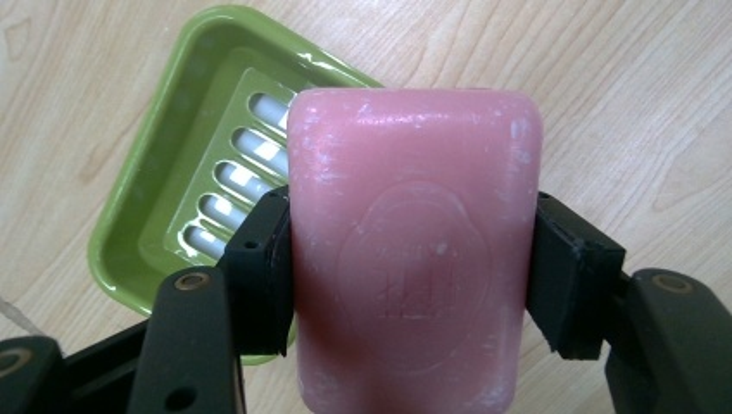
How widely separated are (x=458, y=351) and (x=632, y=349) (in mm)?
31

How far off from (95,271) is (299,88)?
114 millimetres

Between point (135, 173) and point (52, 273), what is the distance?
0.324 ft

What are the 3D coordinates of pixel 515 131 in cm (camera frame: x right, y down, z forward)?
(2.8, -1.4, 7.0)

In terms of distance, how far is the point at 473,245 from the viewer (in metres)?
0.074

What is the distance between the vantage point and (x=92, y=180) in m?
0.184

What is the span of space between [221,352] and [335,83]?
107 millimetres

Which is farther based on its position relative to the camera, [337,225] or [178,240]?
[178,240]

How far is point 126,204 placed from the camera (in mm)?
154

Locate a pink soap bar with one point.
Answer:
[415,250]

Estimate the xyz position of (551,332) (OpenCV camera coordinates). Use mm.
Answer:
(37, 25, 75)

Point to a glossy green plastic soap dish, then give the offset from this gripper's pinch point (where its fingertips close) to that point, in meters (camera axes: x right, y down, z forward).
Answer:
[163, 199], offset (-0.102, -0.006, 0.058)

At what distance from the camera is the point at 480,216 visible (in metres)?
0.073

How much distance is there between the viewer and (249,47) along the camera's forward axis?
0.150 metres

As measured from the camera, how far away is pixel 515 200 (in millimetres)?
74

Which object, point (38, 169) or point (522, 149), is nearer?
point (522, 149)

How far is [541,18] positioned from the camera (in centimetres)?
15.8

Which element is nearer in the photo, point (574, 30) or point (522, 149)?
point (522, 149)

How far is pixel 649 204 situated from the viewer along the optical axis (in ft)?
0.566
